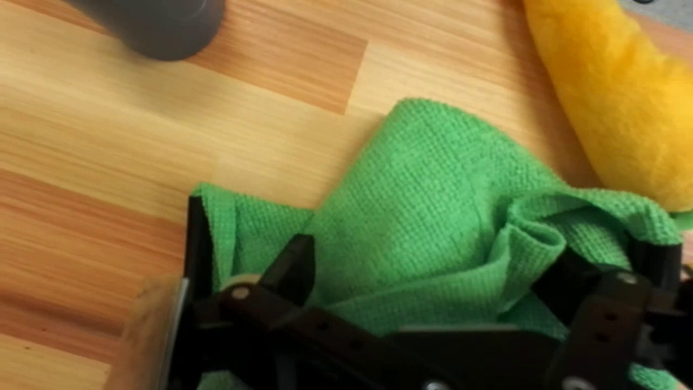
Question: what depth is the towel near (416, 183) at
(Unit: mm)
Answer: roughly 144 mm

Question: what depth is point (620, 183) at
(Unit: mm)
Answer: roughly 153 mm

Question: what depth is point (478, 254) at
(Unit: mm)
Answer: roughly 142 mm

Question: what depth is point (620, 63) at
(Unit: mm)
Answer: roughly 146 mm

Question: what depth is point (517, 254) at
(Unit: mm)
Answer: roughly 137 mm

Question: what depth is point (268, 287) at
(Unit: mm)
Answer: roughly 112 mm

